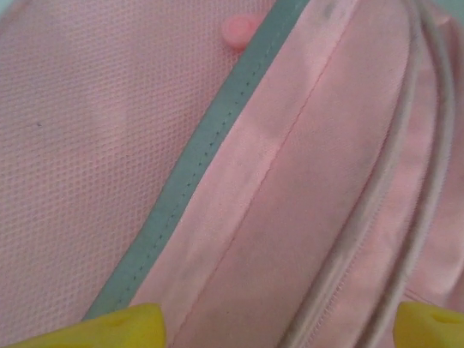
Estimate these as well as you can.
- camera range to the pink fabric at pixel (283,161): 120 millimetres
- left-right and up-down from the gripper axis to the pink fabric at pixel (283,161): right: 1 millimetre / up: 29 millimetres
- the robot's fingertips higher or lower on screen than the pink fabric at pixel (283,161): lower
